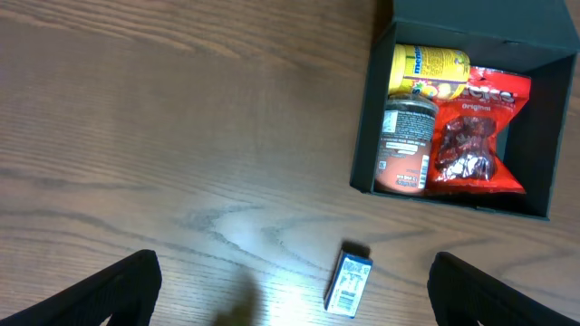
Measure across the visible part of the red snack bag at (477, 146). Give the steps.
Actual span ≈ 15.3 cm
Opposite edges: (475, 193), (482, 68)
Span in pixels = √((482 − 475)² + (193 − 68)²) = 125 px
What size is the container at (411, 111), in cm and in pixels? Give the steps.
Actual span ≈ 10.3 cm
Opposite edges: (398, 191), (413, 94)
Span in pixels = √((413 − 398)² + (191 − 94)²) = 98 px
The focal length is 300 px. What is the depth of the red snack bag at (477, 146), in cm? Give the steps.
Depth = focal length × actual span ÷ span in pixels = 300 × 15.3 ÷ 125 = 36.7 cm
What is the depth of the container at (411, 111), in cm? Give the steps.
Depth = focal length × actual span ÷ span in pixels = 300 × 10.3 ÷ 98 = 31.5 cm
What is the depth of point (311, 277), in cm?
38.4
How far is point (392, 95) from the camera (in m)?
0.324
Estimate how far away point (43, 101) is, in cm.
37.0
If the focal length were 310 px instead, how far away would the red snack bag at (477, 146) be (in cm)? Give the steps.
Depth = focal length × actual span ÷ span in pixels = 310 × 15.3 ÷ 125 = 37.9 cm
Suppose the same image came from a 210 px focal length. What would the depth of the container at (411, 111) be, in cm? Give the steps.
Depth = focal length × actual span ÷ span in pixels = 210 × 10.3 ÷ 98 = 22.1 cm
